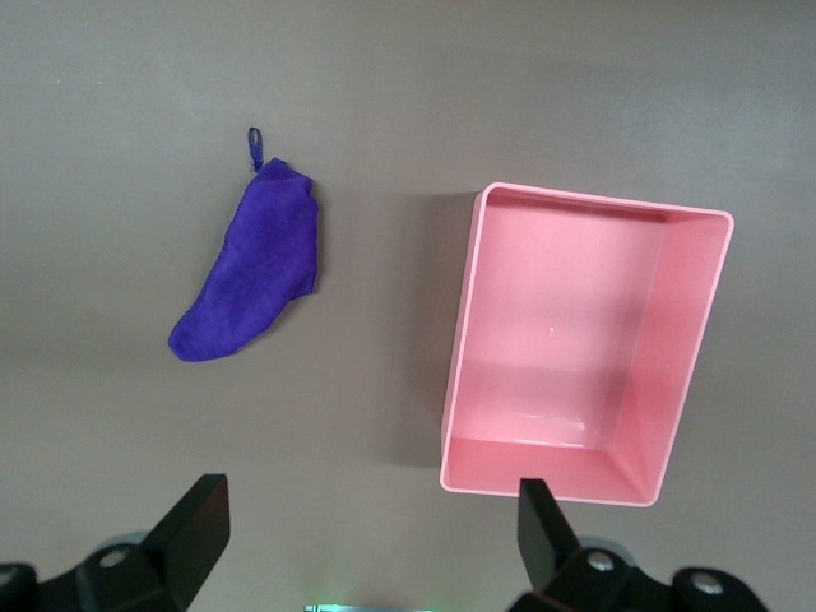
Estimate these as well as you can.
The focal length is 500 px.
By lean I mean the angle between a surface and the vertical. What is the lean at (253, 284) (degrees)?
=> 72
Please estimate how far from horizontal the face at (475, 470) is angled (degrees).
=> 88
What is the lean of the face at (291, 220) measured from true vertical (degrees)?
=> 65
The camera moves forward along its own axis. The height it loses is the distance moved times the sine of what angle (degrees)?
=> 75
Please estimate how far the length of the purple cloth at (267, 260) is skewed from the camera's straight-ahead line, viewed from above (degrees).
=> 39
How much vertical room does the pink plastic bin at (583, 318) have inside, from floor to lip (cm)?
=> 9.9
